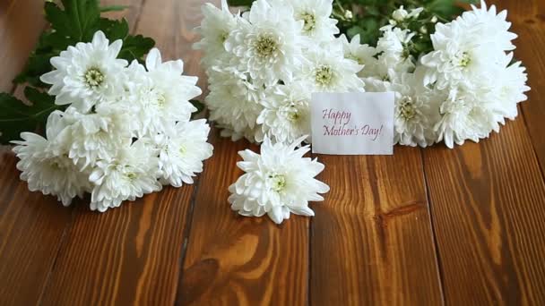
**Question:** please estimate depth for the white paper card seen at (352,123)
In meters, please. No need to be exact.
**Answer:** It's 0.90 meters away.

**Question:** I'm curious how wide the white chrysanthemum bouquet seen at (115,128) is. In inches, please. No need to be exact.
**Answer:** My estimate is 6 inches.

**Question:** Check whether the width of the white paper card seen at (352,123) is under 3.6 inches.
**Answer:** yes

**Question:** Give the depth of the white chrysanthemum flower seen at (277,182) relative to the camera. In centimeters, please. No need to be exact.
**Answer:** The camera is 83 centimeters from the white chrysanthemum flower seen at (277,182).

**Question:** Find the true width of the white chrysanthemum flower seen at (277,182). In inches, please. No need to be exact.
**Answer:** About 3 inches.

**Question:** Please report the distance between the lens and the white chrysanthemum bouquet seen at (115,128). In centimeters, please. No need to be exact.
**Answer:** Maybe 81 centimeters.

